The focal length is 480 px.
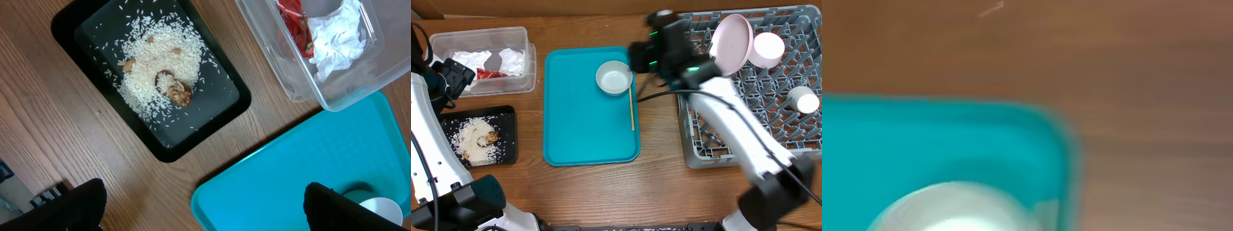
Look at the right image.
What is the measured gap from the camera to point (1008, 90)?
1.266ft

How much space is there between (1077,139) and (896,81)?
0.161 metres

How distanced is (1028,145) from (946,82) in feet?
0.300

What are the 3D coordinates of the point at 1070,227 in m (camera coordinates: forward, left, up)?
(0.332, -0.028, -0.077)

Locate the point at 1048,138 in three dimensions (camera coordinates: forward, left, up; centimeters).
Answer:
(35.8, -1.3, -1.7)

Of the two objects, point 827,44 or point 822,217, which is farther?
point 827,44

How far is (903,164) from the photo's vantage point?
36.4 centimetres

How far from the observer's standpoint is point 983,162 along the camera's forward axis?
1.170 feet

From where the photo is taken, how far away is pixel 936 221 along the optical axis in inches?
12.23

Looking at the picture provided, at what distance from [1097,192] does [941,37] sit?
0.189 m

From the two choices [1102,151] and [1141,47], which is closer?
[1102,151]

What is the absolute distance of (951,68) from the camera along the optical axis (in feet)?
1.319

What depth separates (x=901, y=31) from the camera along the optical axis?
1.397 feet

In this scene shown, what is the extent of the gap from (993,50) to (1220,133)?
0.581 feet

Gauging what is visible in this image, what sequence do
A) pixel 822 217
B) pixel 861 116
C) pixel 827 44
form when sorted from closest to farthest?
pixel 822 217, pixel 861 116, pixel 827 44

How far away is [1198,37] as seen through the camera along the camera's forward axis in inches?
15.27

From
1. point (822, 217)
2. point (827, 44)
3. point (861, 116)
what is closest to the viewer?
point (822, 217)

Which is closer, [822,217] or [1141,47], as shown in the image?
[822,217]

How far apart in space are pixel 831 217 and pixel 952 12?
8.14 inches

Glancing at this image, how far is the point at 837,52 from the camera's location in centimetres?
42.6

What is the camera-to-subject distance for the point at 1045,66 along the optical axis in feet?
1.285

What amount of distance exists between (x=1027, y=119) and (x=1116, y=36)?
96mm

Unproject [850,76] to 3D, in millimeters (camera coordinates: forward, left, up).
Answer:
(411, 158, 36)
